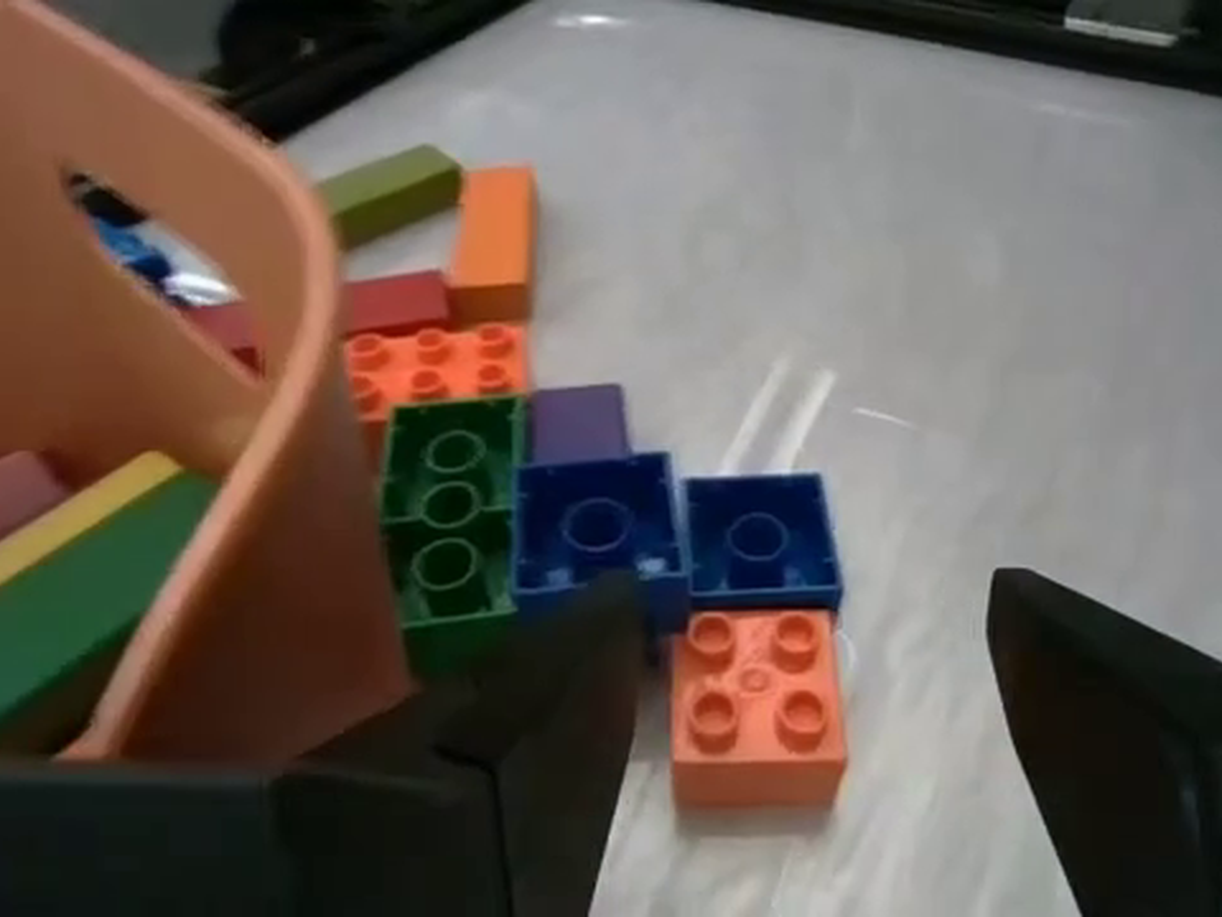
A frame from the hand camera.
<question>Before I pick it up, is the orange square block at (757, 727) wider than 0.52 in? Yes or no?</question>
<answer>yes</answer>
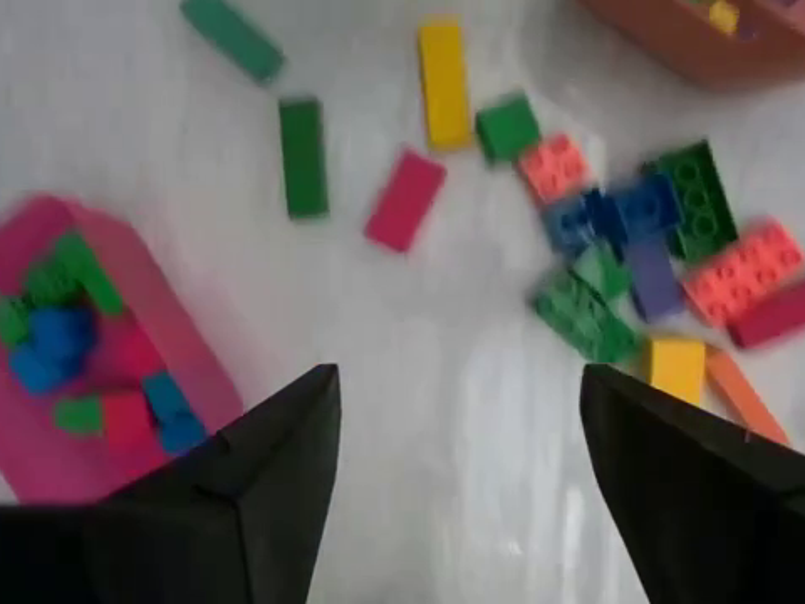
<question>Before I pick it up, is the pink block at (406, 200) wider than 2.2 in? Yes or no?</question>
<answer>no</answer>
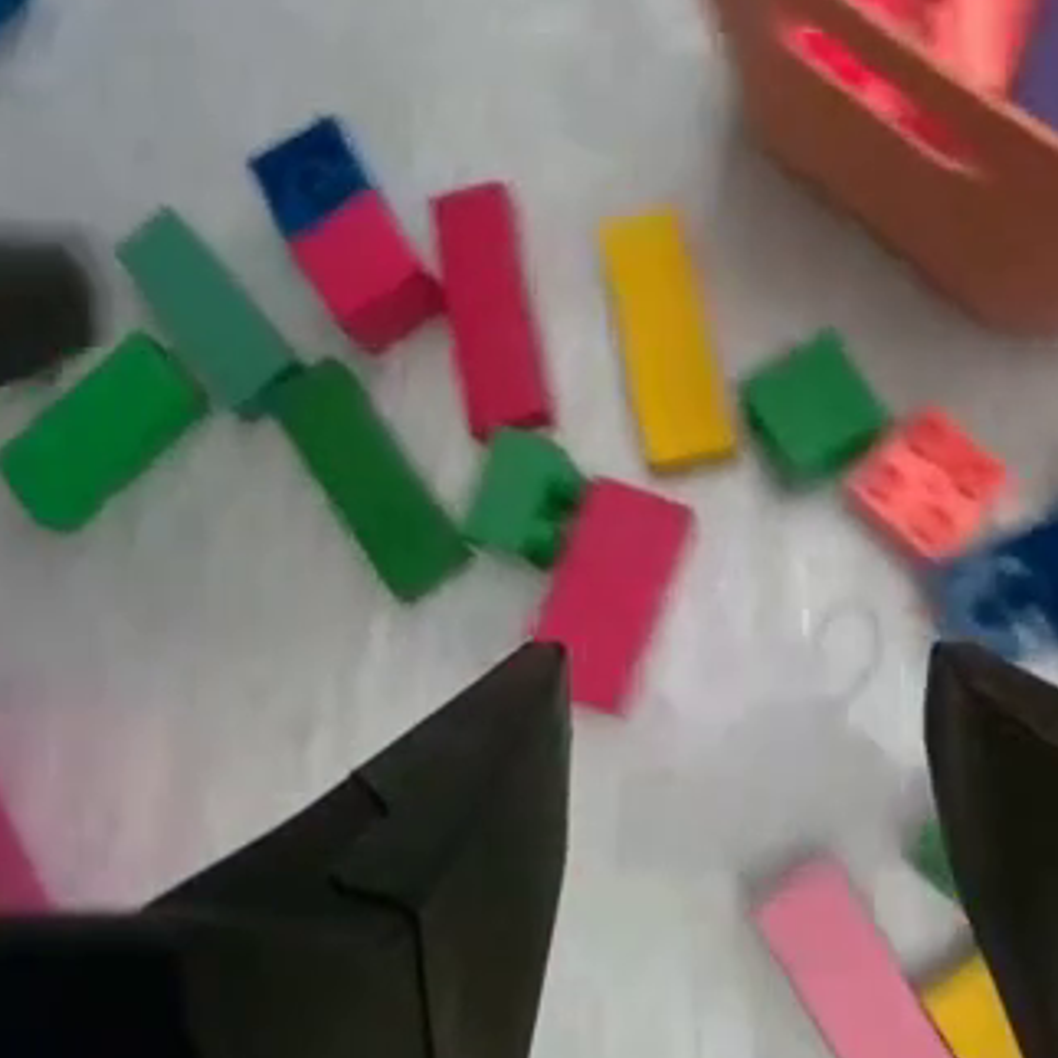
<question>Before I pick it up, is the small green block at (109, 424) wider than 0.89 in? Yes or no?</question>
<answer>yes</answer>
